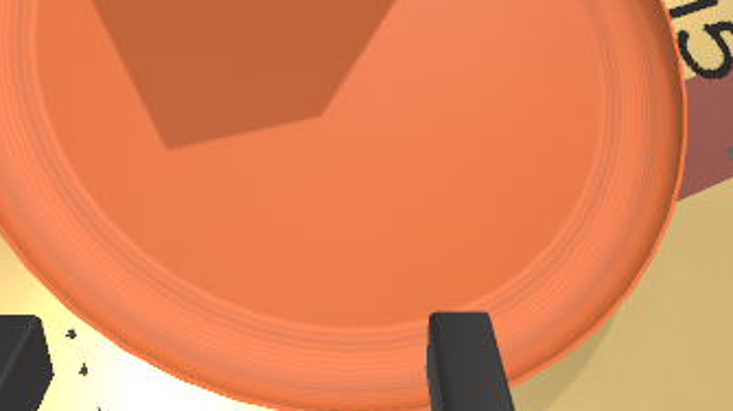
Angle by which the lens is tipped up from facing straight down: 24 degrees
